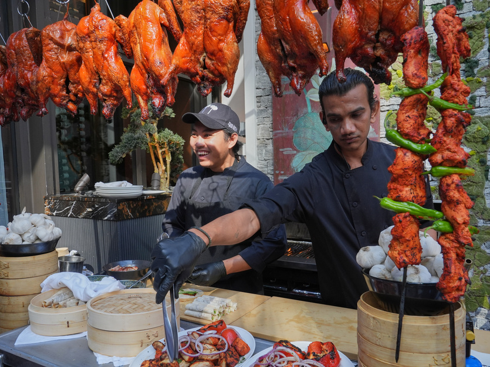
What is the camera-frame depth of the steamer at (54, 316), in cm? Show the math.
Edge pixels: (28, 311), (87, 311)
Physical size across the line of sight ≈ 19.2 cm
Size in the image = 87 − 28 = 59 px
Focal length ≈ 400 px
Distance = focal length × physical size / size in the image = 400 × 19.2 / 59 = 130.2 cm
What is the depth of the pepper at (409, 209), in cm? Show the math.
Edge pixels: (374, 197), (443, 213)
Physical size across the line of sight ≈ 15.1 cm
Size in the image = √((443 − 374)² + (213 − 197)²) = 71 px
Distance = focal length × physical size / size in the image = 400 × 15.1 / 71 = 85.1 cm
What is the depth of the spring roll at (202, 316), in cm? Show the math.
Edge pixels: (184, 312), (219, 319)
Physical size across the line of sight ≈ 10.6 cm
Size in the image = √((219 − 184)² + (319 − 312)²) = 36 px
Distance = focal length × physical size / size in the image = 400 × 10.6 / 36 = 117.8 cm
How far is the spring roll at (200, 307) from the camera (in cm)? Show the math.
Edge pixels: (186, 305), (219, 311)
Physical size across the line of sight ≈ 10.4 cm
Size in the image = √((219 − 186)² + (311 − 305)²) = 34 px
Distance = focal length × physical size / size in the image = 400 × 10.4 / 34 = 122.4 cm
